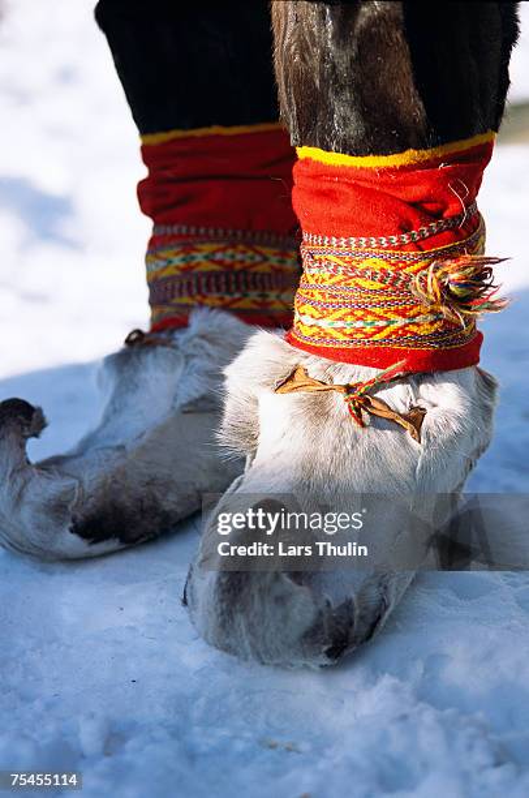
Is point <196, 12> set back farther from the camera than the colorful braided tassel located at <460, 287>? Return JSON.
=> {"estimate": true}
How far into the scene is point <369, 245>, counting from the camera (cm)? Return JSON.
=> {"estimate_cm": 99.8}
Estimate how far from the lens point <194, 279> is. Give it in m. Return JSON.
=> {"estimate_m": 1.250}
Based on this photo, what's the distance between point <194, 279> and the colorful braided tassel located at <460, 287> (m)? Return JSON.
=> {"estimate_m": 0.323}
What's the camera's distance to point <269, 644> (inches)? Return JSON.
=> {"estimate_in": 37.2}
